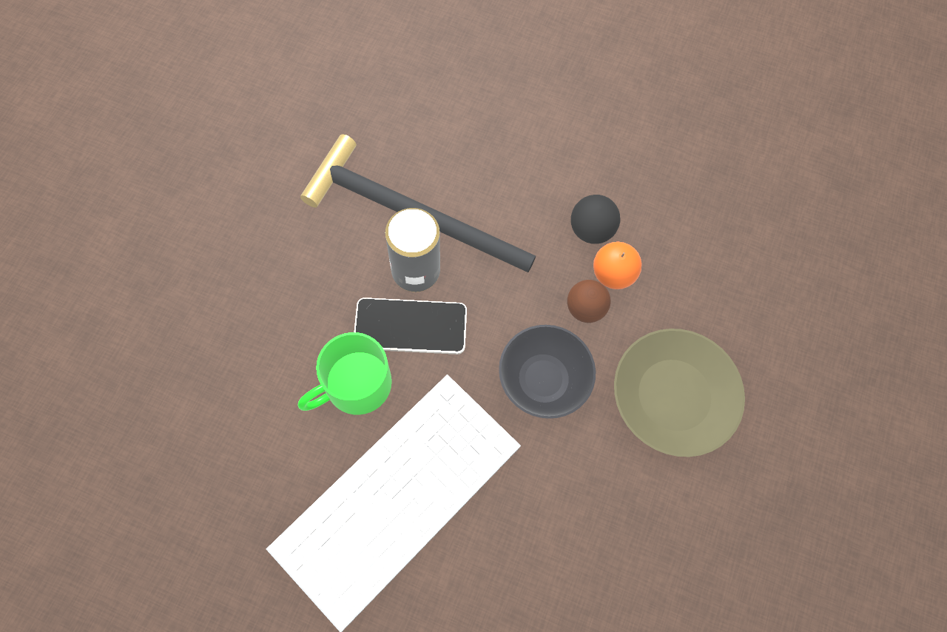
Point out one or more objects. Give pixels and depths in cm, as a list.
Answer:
- ball (589, 301): 97.3 cm
- phone (413, 325): 100.2 cm

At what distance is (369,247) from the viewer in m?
1.047

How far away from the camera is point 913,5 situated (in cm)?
122.6

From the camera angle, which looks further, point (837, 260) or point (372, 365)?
point (837, 260)

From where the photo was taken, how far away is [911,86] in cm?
117.2

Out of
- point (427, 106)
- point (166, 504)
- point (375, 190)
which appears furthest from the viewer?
point (427, 106)

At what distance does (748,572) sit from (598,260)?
0.425 meters

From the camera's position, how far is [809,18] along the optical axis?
1210 mm

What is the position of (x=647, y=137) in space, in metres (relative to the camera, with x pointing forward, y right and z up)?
(1.124, 0.257, 0.263)

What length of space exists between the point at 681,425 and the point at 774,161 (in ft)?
1.410

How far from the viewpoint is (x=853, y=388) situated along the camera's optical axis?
1.003m

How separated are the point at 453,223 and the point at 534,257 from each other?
0.119 meters

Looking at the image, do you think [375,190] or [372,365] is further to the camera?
[375,190]

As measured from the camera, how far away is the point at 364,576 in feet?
2.907

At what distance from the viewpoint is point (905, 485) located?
3.156ft

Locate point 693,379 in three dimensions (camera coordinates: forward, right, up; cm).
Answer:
(99.5, 28.7, -8.3)

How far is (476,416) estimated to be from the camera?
95.8 centimetres

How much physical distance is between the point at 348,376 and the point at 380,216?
234 millimetres
